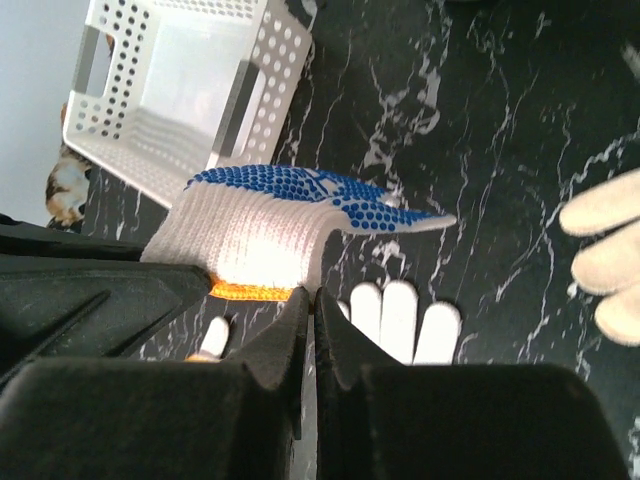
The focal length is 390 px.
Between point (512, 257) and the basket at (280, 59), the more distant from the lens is the basket at (280, 59).
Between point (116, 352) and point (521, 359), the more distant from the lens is point (521, 359).
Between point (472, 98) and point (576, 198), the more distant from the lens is point (472, 98).
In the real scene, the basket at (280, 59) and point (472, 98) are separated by 0.171 m, point to point.
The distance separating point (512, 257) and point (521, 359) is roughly 0.072 m.
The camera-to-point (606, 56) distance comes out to 0.251 m.
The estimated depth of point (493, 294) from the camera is 0.286 m.
